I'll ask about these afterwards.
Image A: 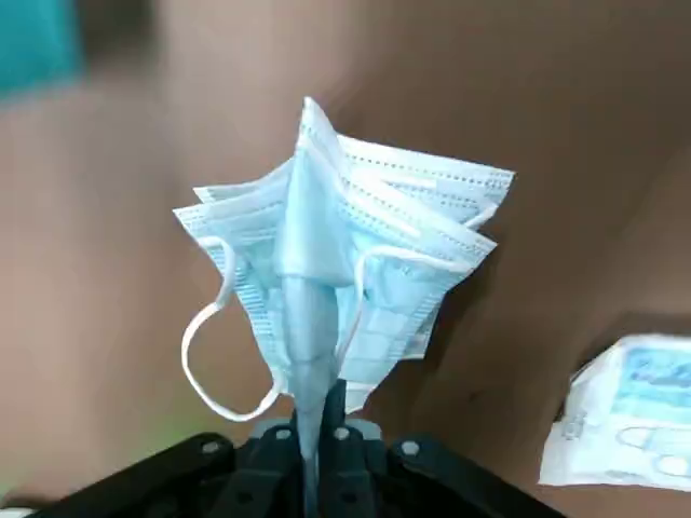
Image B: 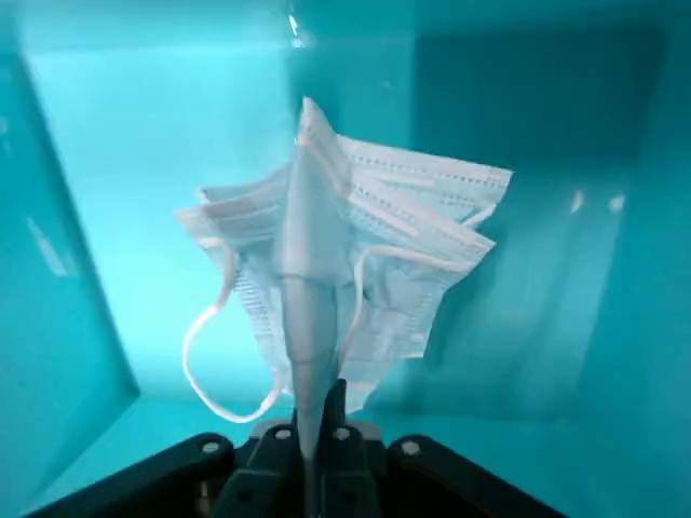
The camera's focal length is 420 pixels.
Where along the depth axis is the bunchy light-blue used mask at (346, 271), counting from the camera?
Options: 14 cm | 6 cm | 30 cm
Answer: 14 cm
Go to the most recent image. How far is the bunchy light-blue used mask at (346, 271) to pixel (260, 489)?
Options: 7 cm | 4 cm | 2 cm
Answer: 7 cm
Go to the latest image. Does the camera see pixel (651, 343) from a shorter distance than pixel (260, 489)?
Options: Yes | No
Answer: No
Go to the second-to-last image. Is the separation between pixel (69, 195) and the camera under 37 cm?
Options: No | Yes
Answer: Yes
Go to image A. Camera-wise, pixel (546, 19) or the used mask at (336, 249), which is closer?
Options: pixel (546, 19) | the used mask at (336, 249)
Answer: the used mask at (336, 249)
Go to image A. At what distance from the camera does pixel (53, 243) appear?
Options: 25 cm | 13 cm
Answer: 25 cm
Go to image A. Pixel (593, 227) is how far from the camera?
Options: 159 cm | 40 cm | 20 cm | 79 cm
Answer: 20 cm
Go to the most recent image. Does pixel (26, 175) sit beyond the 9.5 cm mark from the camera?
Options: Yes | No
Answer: Yes
